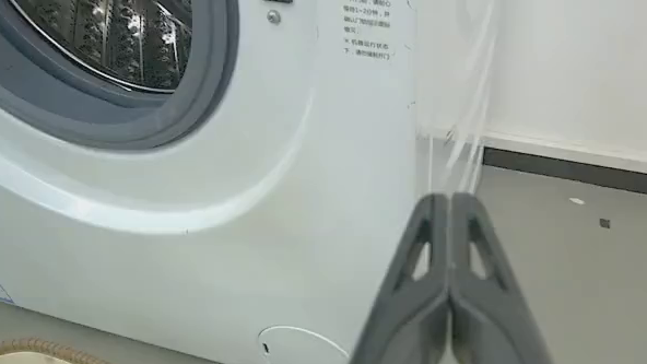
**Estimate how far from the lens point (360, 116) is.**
36.7cm

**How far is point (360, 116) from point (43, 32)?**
40.3cm

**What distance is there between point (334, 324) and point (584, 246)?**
47.1cm

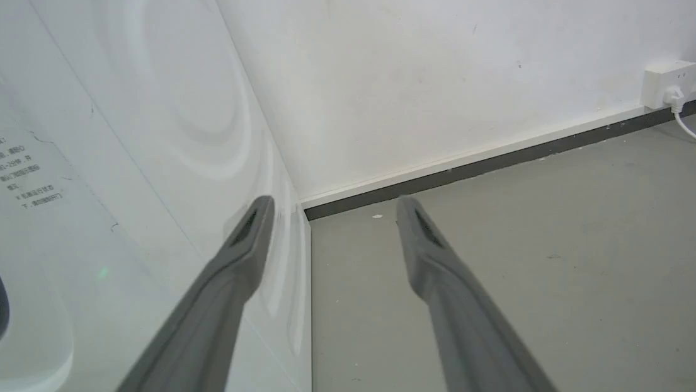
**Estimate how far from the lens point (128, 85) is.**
23.7cm

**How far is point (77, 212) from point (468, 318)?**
22.6cm

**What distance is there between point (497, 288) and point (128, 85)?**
60.3cm

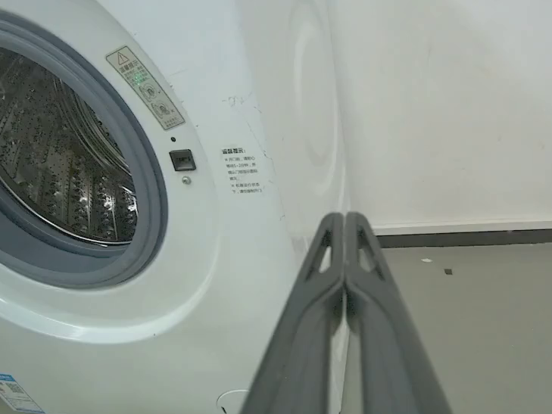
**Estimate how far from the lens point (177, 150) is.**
39.0cm

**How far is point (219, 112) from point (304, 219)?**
16.7cm

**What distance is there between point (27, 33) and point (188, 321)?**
34.4cm

